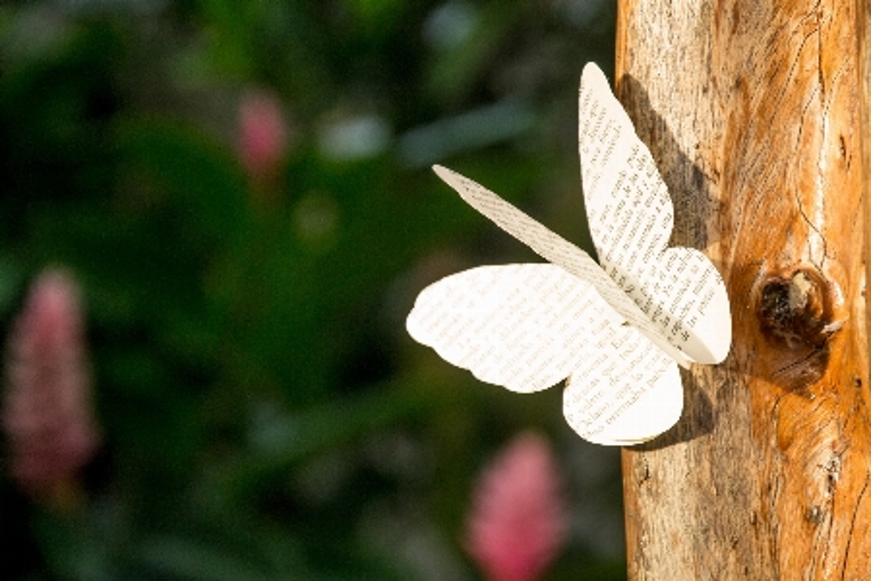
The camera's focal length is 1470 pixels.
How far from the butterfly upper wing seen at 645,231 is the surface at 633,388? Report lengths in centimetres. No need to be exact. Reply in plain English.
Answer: The surface at 633,388 and the butterfly upper wing seen at 645,231 sit about 4 centimetres from each other.
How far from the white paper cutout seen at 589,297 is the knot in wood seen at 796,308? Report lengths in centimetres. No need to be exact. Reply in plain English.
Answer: The knot in wood seen at 796,308 and the white paper cutout seen at 589,297 sit about 6 centimetres from each other.
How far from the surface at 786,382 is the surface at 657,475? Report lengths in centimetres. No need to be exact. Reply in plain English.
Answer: The surface at 657,475 and the surface at 786,382 sit about 5 centimetres from each other.
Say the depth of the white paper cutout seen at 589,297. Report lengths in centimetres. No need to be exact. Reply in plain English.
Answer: The depth of the white paper cutout seen at 589,297 is 42 centimetres.
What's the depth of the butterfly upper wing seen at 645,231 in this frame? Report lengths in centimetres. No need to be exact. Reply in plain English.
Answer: From the lens, the butterfly upper wing seen at 645,231 is about 41 centimetres away.
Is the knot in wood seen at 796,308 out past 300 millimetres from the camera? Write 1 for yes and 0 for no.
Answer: 1
